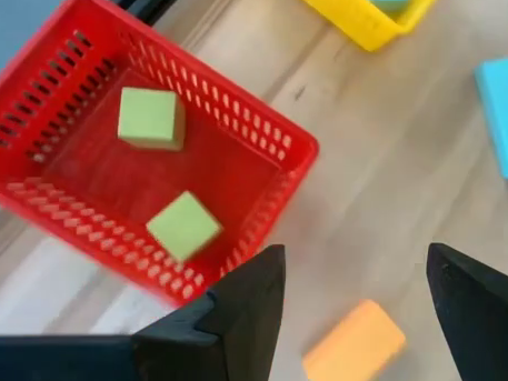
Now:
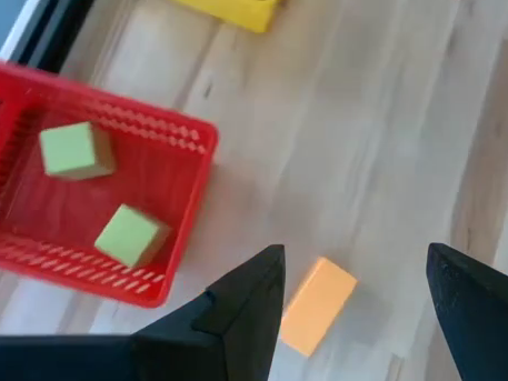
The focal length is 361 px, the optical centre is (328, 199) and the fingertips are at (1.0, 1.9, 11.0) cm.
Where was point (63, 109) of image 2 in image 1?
[150, 69]
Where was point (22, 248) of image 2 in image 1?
[60, 204]
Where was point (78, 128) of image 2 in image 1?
[164, 96]
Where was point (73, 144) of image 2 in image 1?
[153, 112]
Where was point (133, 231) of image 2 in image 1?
[192, 224]
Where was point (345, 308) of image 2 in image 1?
[387, 366]
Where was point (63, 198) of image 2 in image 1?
[120, 163]
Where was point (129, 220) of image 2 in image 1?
[190, 210]
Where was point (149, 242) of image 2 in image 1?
[205, 241]
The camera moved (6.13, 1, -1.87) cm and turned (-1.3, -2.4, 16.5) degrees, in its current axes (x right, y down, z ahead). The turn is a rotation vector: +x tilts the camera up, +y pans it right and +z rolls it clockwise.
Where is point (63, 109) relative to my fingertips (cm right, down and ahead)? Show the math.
Match in image 1: (150, 69)
Lens distortion: small
With the camera's turn undone = (150, 69) rotated by (1.3, 2.4, -16.5) degrees = (137, 116)
Shift in x = 137 - 63 = 74 px
Pixels from centre = 137 - 328 = -191 px
Depth = (focal length * move right - pixels from centre * move ahead) / shift = (361 * 6.13 - (-191) * (-1.87)) / 74 = (2212.93 - 357.17) / 74 = 1855.76 / 74 = 25.1 cm
Right of the camera ≈ -18.7 cm
Down from the camera ≈ -6.4 cm
From the fingertips = (right, down, depth) - fingertips = (-18.7, -6.4, 25.1) - (1.0, 1.9, 11.0) = (-19.7, -8.3, 14.1) cm
If I closed now, would that point be between the fingertips? no
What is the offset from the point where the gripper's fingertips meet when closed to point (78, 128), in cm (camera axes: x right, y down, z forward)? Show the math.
Match in image 1: (164, 96)
Lens distortion: small
With the camera's turn undone = (164, 96) rotated by (1.3, 2.4, -16.5) degrees = (158, 137)
Shift in x = 158 - 78 = 80 px
Pixels from centre = 158 - 328 = -170 px
Depth = (focal length * move right - pixels from centre * move ahead) / shift = (361 * 6.13 - (-170) * (-1.87)) / 80 = (2212.93 - 317.9) / 80 = 1895.03 / 80 = 23.7 cm
Right of the camera ≈ -16.6 cm
Down from the camera ≈ -4.8 cm
From the fingertips = (right, down, depth) - fingertips = (-16.6, -4.8, 23.7) - (1.0, 1.9, 11.0) = (-17.6, -6.7, 12.7) cm
If I closed now, would that point be between the fingertips? no
